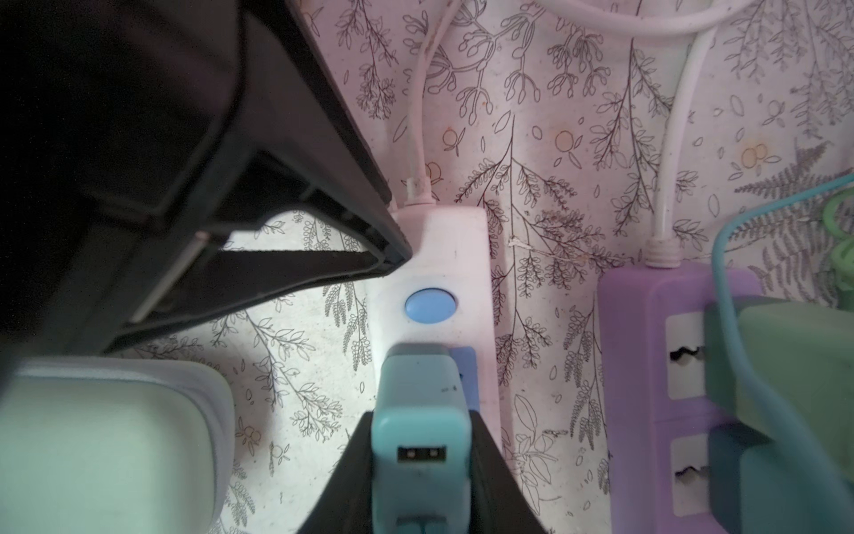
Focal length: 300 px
Reading the picture upward from its lower edge, which comes last, the plug seen at [420, 434] or the round blue button seen at [430, 305]?
=> The round blue button.
With +z pointing forward from the camera, does the plug seen at [420, 434] have the lesser z coordinate compared with the white power strip seen at [439, 249]?
=> Yes.
If the image is covered over from the bottom upward, is the round blue button seen at [430, 305] hidden before the plug seen at [420, 434]?
=> No.
If depth is the z coordinate along the optical axis, pointing away from the lens, is the depth of the white power strip seen at [439, 249] lower than that of the plug seen at [420, 434]?
=> No.
